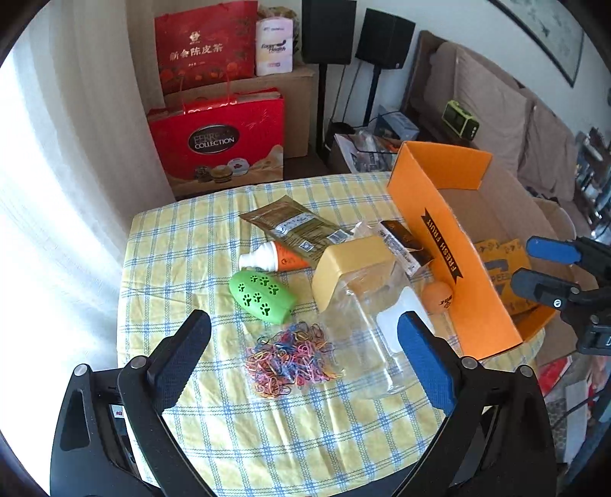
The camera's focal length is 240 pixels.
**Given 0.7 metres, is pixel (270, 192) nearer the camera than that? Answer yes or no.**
yes

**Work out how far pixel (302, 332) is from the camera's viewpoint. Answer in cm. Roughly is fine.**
21

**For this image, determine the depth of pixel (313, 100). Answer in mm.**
744

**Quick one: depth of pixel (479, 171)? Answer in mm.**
351

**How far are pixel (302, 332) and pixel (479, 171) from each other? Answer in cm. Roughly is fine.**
44

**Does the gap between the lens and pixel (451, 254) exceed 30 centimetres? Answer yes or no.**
no

